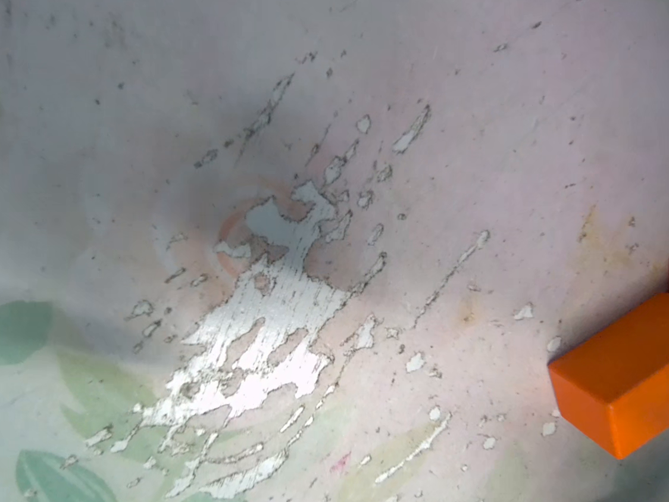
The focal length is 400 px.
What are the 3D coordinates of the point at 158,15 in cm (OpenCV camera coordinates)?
(-4.4, -5.4, 10.1)

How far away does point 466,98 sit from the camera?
128 millimetres

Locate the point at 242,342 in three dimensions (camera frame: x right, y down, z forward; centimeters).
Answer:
(-3.0, 2.8, 12.7)

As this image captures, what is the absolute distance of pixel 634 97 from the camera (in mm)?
146

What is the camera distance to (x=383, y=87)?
12.1 cm

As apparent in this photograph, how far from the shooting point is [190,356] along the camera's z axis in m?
0.123

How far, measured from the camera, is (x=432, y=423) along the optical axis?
0.157 m

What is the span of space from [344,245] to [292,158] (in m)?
0.030

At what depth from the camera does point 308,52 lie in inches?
4.44

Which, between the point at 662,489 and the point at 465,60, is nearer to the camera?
the point at 465,60

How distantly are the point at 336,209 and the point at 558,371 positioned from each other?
0.369ft

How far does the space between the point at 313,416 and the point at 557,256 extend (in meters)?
0.107

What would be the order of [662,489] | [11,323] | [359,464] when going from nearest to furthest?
[11,323] → [359,464] → [662,489]

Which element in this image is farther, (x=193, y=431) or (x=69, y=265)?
(x=193, y=431)

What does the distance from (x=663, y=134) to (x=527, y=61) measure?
6.6cm

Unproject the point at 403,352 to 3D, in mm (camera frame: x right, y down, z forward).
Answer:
(25, 35, 145)

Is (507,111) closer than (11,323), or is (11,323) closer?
(11,323)

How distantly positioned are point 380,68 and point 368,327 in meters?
0.077

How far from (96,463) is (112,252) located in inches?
2.62

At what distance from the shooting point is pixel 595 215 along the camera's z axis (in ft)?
0.504

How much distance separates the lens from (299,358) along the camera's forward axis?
0.134 m

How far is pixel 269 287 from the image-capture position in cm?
12.5

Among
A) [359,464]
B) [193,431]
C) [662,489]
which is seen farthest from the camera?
[662,489]
